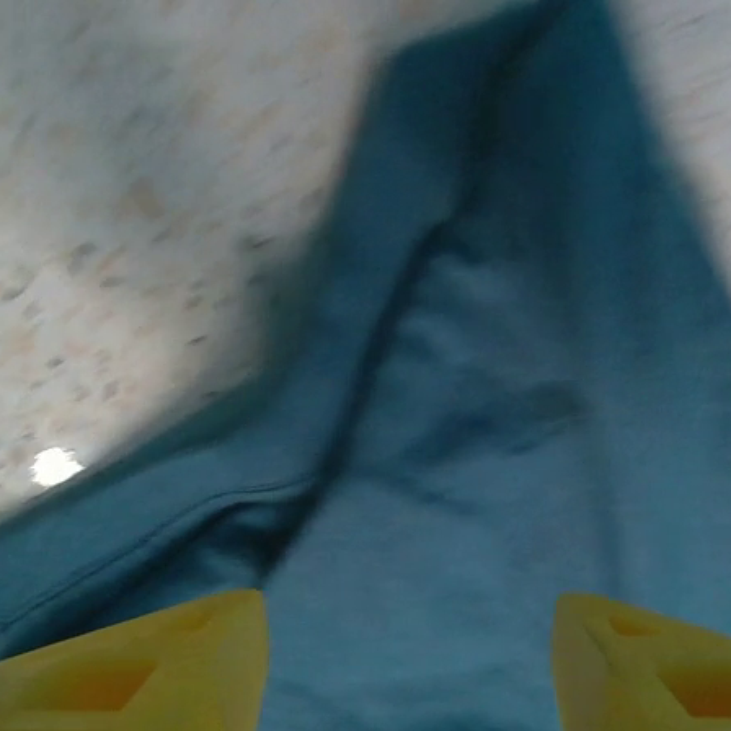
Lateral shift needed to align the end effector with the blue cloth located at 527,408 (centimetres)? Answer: Right: 2.9 centimeters.
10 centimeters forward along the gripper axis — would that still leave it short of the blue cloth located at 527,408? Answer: No.
